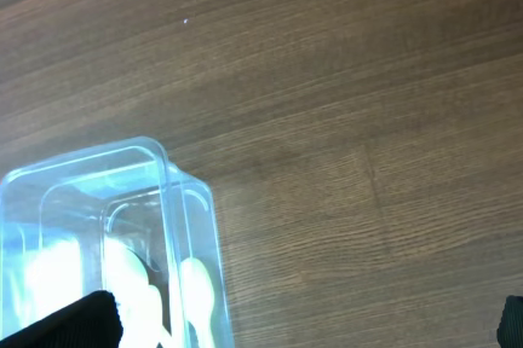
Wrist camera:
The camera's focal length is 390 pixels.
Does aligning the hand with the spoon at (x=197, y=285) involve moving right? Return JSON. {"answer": false}
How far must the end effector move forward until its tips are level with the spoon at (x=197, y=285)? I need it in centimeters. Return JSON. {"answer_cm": 18.9}
